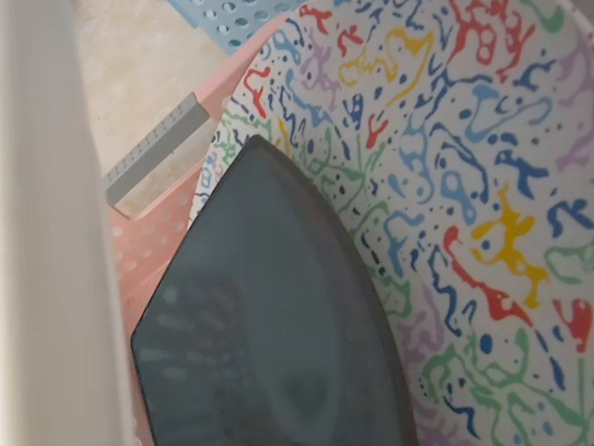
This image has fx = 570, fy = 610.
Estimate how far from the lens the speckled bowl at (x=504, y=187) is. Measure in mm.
219 millimeters.

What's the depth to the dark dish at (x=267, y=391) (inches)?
10.6 inches.

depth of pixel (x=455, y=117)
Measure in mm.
235 millimeters.

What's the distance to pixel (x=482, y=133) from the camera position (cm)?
22.7 centimeters.

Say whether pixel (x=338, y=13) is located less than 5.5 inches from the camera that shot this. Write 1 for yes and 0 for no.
0

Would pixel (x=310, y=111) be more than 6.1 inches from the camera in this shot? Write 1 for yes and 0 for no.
1

